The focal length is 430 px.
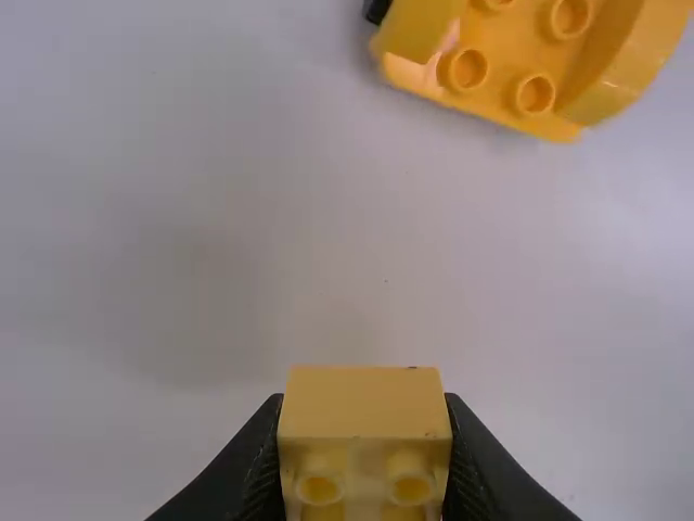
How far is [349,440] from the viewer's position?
79 mm

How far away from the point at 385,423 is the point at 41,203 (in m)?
0.10

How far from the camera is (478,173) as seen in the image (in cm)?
12.1

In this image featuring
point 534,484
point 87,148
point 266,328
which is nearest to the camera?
point 534,484

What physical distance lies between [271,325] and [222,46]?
0.08 meters

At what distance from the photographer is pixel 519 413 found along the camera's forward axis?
16.4cm

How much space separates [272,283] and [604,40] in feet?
0.33

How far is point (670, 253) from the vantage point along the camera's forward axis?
14.3 cm

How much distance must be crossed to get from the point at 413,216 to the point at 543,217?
0.04m

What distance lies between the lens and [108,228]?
0.11 metres

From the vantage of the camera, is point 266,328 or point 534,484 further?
point 266,328

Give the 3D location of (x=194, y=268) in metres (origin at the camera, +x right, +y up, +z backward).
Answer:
(-0.046, -0.001, -0.121)

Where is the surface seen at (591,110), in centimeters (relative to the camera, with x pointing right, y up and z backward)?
(5.2, 3.4, -9.3)

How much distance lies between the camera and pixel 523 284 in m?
0.14

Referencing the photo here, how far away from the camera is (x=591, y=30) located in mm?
88

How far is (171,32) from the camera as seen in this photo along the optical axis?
3.80 inches

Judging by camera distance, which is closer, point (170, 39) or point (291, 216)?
point (170, 39)

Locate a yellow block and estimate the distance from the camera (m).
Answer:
[362, 401], 0.085 m
